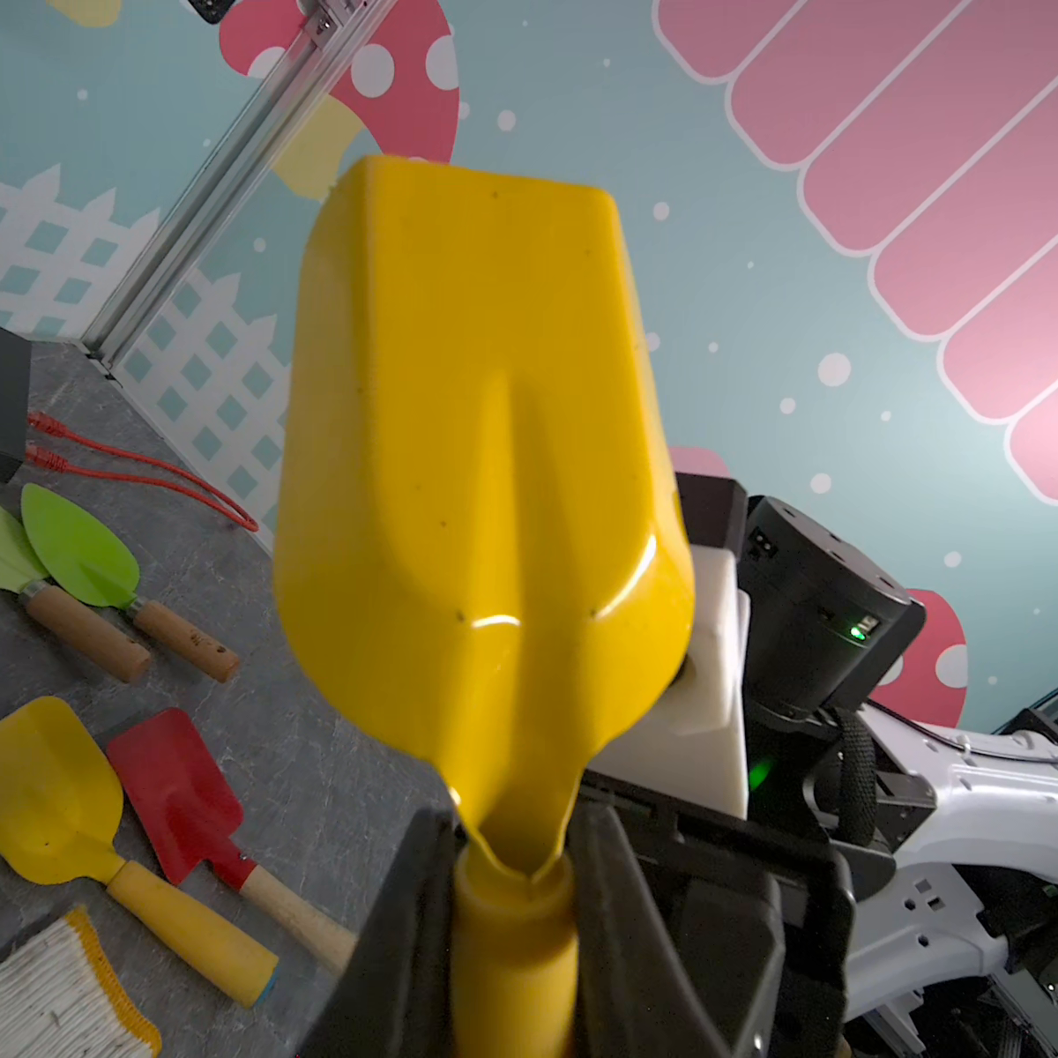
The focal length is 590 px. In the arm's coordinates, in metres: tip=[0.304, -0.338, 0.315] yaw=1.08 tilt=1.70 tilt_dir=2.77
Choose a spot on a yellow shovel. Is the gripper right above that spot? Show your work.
Yellow shovel: at (482, 556)
Going straight down, the gripper lands: below the image
Offset right in the image ~ -0.037 m
Offset up in the image ~ -0.012 m (measured in the arm's xy plane; from this camera angle, the point appears above the landing spot)
Image right, in the arm's axes = (cos(yaw), sin(yaw)) = (cos(1.08), sin(1.08)) = (0.471, 0.882)
Image up, in the arm's axes = (-sin(yaw), cos(yaw)) = (-0.882, 0.471)
Move = offset right * image right + offset up * image up = -0.037 * (0.471, 0.882) + (-0.012) * (-0.882, 0.471) = (-0.007, -0.038) m
New position = tip + move = (0.304, -0.338) + (-0.007, -0.038) = (0.297, -0.376) m
Length of the move = sqrt((-0.007)**2 + (-0.038)**2) = 0.039 m
Lined up (within 0.02 m)? 0.039 >= 0.02, so no
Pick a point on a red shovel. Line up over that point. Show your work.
Red shovel: at (176, 787)
Going straight down, the gripper lands: below the image
Offset right in the image ~ -0.023 m
Offset up in the image ~ 0.246 m
Image right, in the arm's axes = (cos(yaw), sin(yaw)) = (cos(1.08), sin(1.08)) = (0.471, 0.882)
Image up, in the arm's axes = (-sin(yaw), cos(yaw)) = (-0.882, 0.471)
Move = offset right * image right + offset up * image up = -0.023 * (0.471, 0.882) + 0.246 * (-0.882, 0.471) = (-0.228, 0.096) m
New position = tip + move = (0.304, -0.338) + (-0.228, 0.096) = (0.076, -0.242) m
Length of the move = sqrt((-0.228)**2 + 0.096**2) = 0.247 m
Lined up before the move (within 0.02 m)? 0.247 >= 0.02, so no
